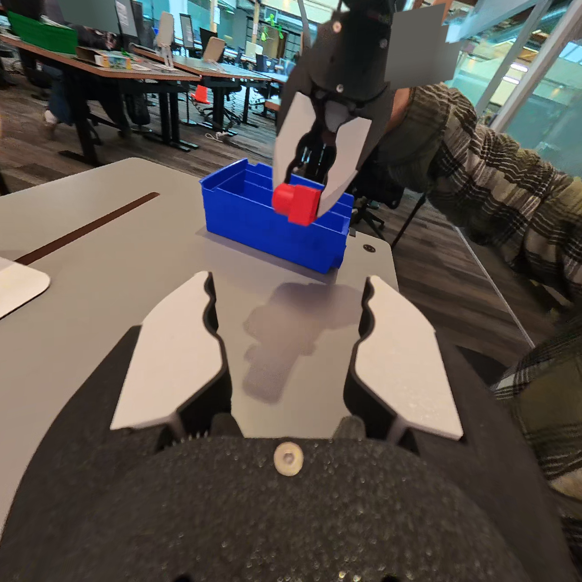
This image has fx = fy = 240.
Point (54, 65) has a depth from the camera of 165 centimeters.
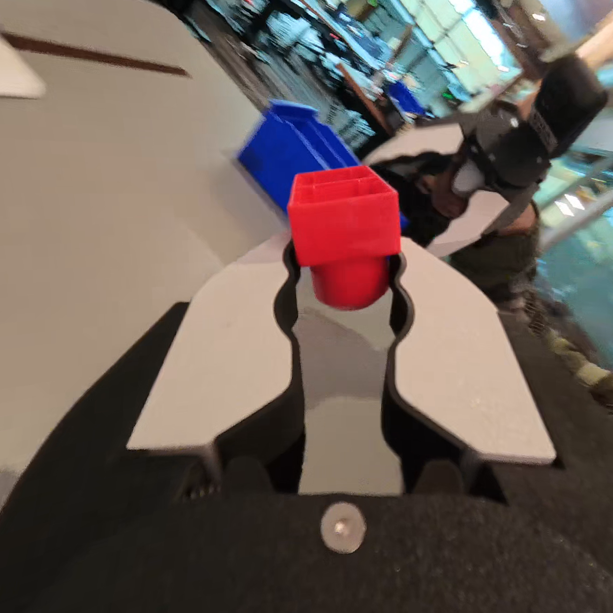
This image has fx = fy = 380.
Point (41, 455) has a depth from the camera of 7 centimeters.
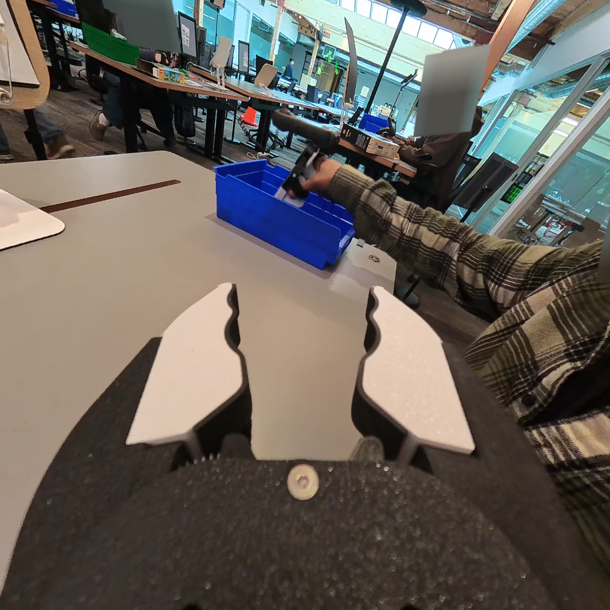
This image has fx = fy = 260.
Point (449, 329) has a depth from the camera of 196 centimeters.
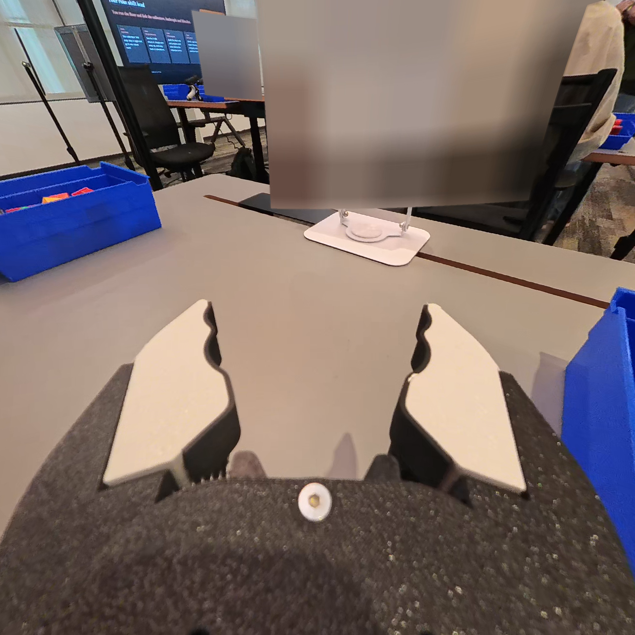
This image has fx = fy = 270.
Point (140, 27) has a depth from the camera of 311 centimeters.
